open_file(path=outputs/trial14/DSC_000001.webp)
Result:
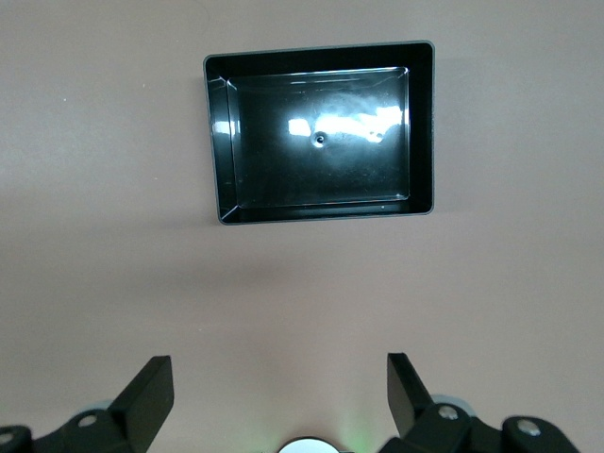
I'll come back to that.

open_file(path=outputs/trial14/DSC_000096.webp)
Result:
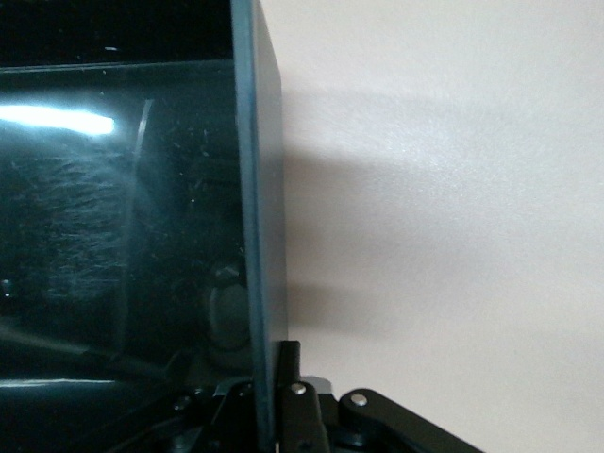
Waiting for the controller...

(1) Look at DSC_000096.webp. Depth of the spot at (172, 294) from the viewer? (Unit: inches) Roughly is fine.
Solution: 9 in.
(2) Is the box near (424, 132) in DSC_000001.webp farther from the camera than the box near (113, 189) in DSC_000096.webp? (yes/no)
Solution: Yes.
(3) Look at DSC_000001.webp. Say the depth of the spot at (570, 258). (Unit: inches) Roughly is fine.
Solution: 25 in.
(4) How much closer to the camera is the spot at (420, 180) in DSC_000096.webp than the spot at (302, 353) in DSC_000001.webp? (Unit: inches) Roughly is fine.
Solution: 19 in.
